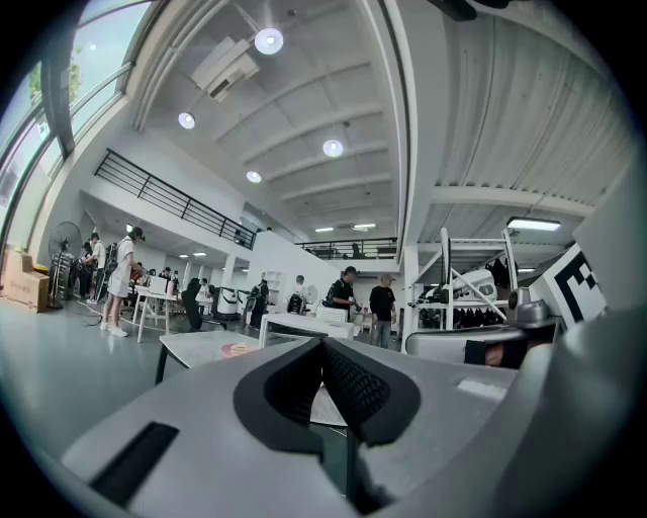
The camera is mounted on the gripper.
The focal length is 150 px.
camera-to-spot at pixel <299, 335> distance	0.7 meters
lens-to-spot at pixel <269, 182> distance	6.2 meters
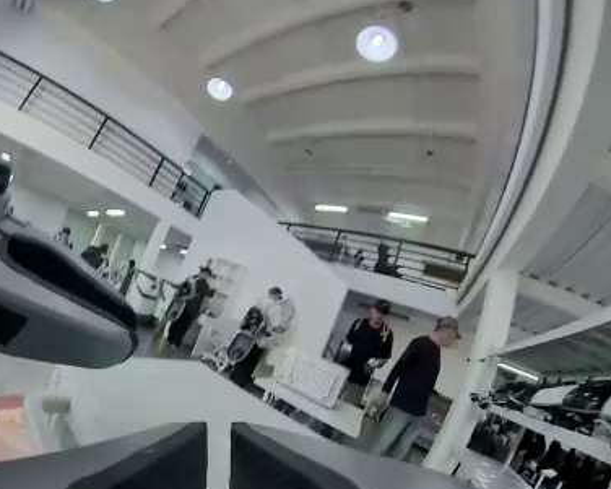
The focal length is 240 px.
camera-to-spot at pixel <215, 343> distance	3.8 meters
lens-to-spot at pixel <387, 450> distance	2.0 meters
